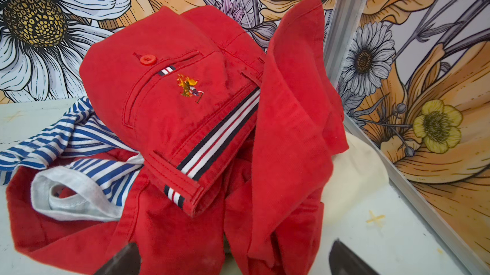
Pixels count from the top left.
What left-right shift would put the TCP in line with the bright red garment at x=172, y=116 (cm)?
4.9 centimeters left.

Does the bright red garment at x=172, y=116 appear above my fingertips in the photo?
Yes.

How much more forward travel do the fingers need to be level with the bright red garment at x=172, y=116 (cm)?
9.2 centimeters.

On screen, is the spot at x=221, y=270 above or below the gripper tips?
Below.

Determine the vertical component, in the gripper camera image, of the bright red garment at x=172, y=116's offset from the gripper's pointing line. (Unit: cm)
3.4 centimeters up.

